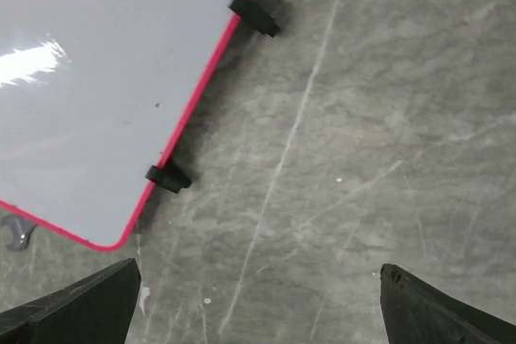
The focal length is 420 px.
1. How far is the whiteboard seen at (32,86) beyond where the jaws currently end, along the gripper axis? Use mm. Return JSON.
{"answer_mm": 202}
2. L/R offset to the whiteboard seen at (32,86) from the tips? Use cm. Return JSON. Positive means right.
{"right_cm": -18.2}
